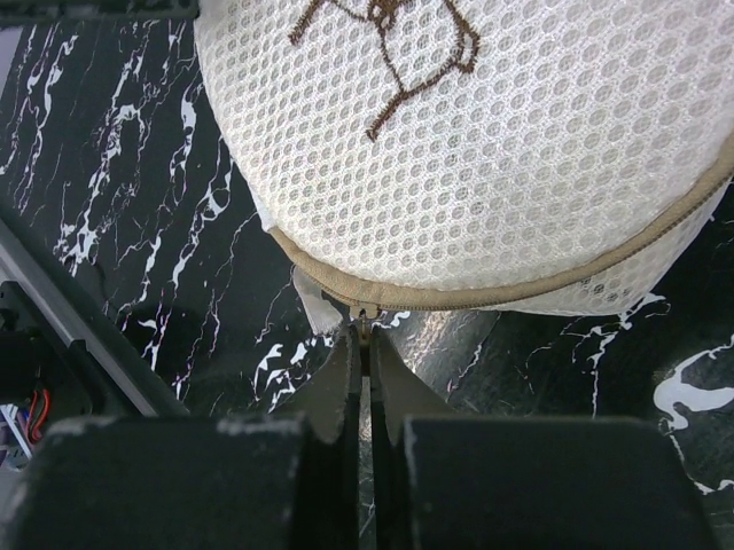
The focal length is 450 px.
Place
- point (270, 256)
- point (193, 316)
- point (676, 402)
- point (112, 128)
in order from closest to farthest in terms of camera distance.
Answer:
point (676, 402) < point (270, 256) < point (193, 316) < point (112, 128)

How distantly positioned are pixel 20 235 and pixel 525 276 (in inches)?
20.37

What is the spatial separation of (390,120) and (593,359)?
0.436 ft

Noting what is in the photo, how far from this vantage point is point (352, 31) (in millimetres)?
122

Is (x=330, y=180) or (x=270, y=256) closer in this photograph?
(x=330, y=180)

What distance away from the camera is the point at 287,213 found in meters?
0.139

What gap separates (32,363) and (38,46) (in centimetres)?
32.7

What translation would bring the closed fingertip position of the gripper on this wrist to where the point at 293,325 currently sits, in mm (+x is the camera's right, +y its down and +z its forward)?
(-45, 8, 117)

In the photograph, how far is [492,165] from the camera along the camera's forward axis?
11.4 cm

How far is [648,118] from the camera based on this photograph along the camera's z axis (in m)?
0.099

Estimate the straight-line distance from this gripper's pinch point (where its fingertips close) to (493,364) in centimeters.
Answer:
8.4

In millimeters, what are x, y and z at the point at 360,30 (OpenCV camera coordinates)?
(-3, -68, 121)

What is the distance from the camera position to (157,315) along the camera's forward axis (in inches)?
12.99

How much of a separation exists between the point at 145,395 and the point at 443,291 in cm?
29.0

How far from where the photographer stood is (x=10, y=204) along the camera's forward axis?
0.464 m

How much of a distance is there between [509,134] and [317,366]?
0.180 metres

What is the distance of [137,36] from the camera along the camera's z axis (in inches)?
14.59

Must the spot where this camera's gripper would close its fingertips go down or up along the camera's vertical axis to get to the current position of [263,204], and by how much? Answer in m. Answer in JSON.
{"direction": "up", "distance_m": 0.043}

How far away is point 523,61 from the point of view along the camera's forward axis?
0.106m

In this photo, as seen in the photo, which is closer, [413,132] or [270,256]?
[413,132]

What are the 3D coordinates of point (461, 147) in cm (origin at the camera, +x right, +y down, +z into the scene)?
(2.3, -3.4, 11.6)

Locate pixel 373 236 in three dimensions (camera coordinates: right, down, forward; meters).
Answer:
(0.000, -0.013, 0.132)

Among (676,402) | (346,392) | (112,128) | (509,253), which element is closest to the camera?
(346,392)

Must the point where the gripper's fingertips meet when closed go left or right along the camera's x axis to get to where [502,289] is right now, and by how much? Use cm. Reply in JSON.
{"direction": "right", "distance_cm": 3.7}

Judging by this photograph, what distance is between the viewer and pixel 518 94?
0.352 feet

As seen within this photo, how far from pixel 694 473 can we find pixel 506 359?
80 mm

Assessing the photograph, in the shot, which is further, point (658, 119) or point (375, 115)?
point (375, 115)
